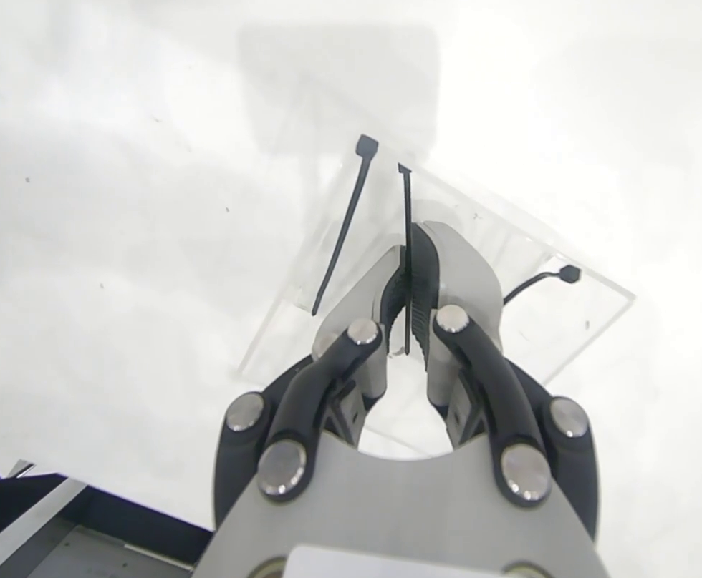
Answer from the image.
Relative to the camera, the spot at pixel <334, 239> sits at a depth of fourteen centimetres.
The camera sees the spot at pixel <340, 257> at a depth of fourteen centimetres.
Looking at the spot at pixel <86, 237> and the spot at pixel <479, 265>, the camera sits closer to the spot at pixel <479, 265>.
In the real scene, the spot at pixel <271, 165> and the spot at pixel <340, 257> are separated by five centimetres, point to point.
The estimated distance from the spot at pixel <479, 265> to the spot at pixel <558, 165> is six centimetres.
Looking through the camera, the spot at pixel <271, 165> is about twelve centimetres away.
